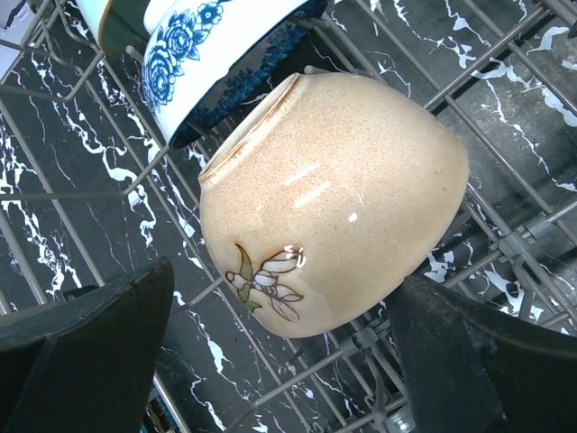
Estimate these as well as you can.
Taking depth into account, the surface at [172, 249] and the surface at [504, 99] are 27.1 centimetres apart.
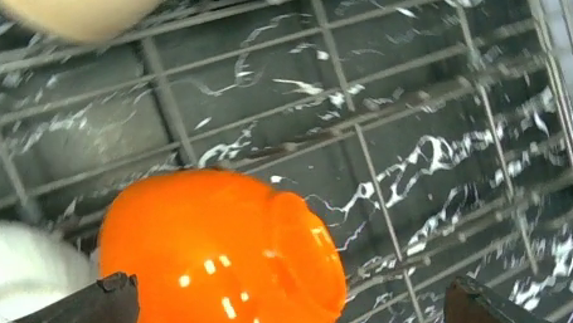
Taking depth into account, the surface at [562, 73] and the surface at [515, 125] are 6.0 centimetres apart.
